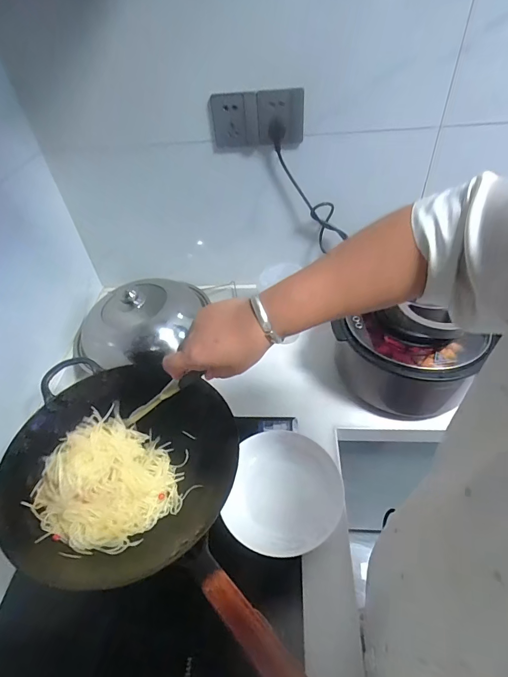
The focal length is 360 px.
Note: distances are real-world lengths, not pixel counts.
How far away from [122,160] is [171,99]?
25.3 centimetres

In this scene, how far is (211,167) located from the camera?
813mm

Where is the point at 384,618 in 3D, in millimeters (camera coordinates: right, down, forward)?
(114, 244, 315)

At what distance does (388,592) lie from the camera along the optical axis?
1.061ft

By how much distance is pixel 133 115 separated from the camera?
793mm

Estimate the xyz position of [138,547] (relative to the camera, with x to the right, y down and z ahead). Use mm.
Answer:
(-162, 293, 507)

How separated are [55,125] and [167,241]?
372 mm

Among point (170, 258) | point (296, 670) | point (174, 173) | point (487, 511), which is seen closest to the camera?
point (487, 511)

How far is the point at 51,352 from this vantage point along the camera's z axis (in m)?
0.958

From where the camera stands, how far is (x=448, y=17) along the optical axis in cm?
42.5

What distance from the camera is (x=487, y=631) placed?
0.210 meters

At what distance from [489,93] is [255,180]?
45.5cm

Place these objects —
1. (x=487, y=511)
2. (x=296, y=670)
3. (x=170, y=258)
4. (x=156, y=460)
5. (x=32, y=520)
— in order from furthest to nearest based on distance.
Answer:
(x=170, y=258), (x=156, y=460), (x=32, y=520), (x=296, y=670), (x=487, y=511)

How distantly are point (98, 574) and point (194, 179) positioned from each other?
2.617ft

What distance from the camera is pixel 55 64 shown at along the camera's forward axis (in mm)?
733

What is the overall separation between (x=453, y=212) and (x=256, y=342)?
8.72 inches

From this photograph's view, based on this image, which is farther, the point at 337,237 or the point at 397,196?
the point at 397,196

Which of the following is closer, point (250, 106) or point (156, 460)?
point (156, 460)

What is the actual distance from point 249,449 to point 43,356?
2.078 feet

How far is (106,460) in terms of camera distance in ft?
1.711

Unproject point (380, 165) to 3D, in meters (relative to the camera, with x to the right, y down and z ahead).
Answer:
(0.293, -0.402, 0.838)

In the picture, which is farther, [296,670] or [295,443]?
[295,443]

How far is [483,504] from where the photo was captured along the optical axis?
0.807 feet
